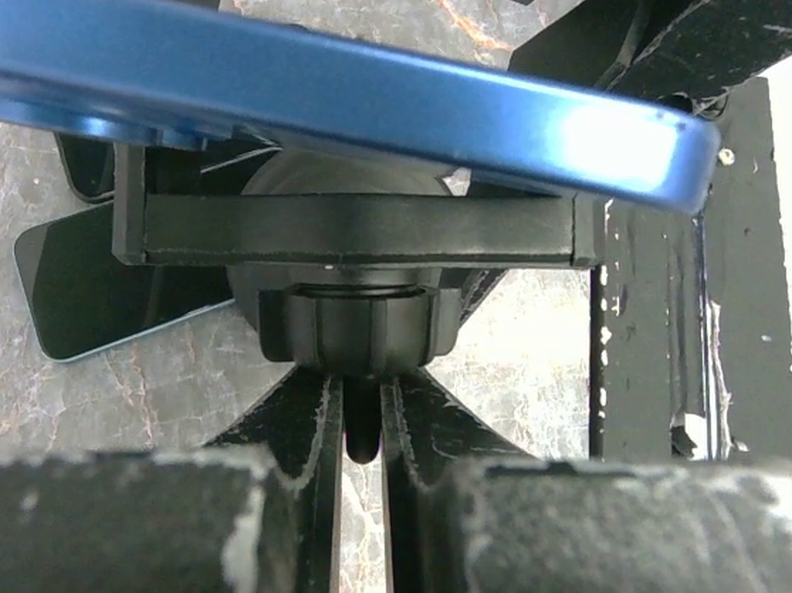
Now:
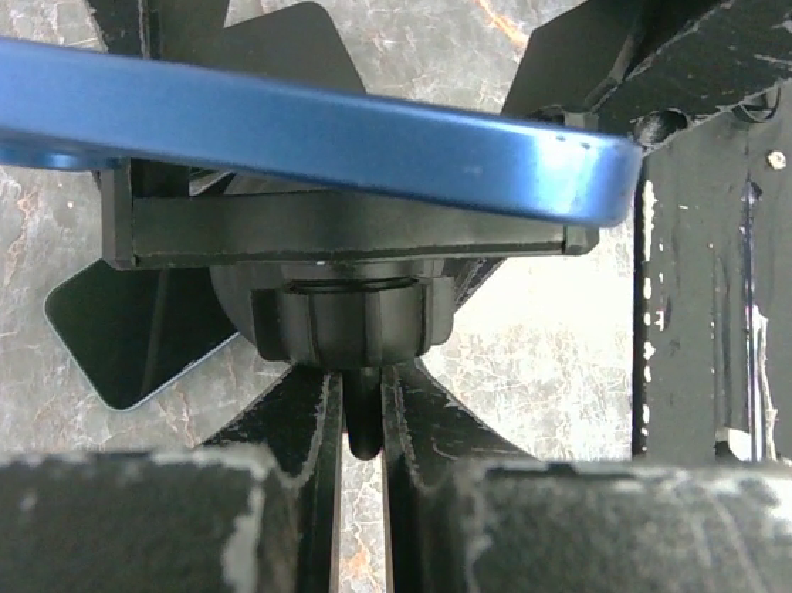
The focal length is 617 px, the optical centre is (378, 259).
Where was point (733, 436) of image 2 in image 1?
[689, 420]
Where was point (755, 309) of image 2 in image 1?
[709, 297]
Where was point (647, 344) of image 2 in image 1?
[604, 328]
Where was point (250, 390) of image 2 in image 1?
[208, 365]
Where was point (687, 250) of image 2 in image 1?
[642, 240]
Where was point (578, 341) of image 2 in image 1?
[536, 324]
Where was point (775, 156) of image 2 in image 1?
[725, 153]
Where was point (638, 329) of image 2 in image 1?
[594, 314]
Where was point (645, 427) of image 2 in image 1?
[602, 410]
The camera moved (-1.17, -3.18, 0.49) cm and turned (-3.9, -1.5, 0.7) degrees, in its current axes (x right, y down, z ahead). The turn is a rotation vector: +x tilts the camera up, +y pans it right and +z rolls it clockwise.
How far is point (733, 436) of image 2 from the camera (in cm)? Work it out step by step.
Match in image 1: (689, 420)
Lens distortion: small
Without the rotation = (689, 420) rotated by (3.9, 1.5, -0.7) degrees = (706, 374)
Shift in y = 374 - 436 = -62 px
Pixels from centre = 374 - 259 = 115 px
Depth = (focal length * move down - pixels from centre * move ahead) / shift = (617 * (-3.18) - 115 * 0.49) / (-62) = (-1962.06 - 56.35) / (-62) = -2018.41 / (-62) = 32.6 cm
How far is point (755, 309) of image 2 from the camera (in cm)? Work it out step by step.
Match in image 1: (709, 297)
Lens distortion: small
Without the rotation = (709, 297) rotated by (3.9, 1.5, -0.7) degrees = (730, 251)
Shift in y = 251 - 309 = -58 px
Pixels from centre = 251 - 259 = -8 px
Depth = (focal length * move down - pixels from centre * move ahead) / shift = (617 * (-3.18) - (-8) * 0.49) / (-58) = (-1962.06 - (-3.92)) / (-58) = -1958.14 / (-58) = 33.8 cm
